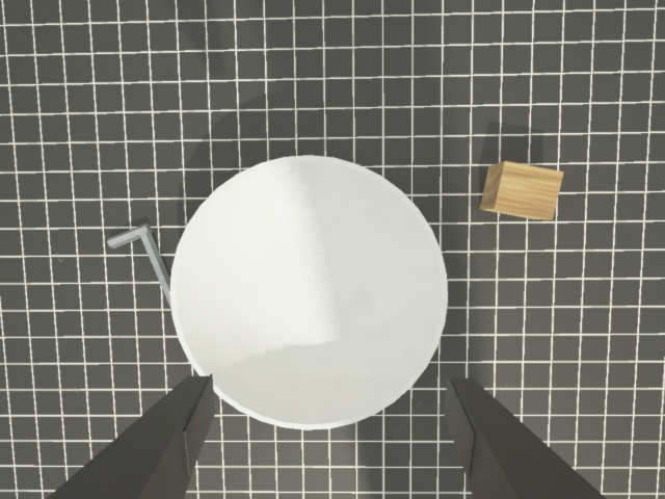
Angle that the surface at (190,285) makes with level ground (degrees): 59 deg
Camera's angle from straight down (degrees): 5 deg
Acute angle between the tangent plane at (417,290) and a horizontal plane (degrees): 52 deg
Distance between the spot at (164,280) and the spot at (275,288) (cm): 7 cm
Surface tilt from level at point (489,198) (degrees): 90 deg
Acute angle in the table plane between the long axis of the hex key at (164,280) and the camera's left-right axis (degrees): 69 deg
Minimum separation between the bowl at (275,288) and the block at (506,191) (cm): 4 cm
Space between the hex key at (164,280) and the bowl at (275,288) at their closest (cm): 3 cm
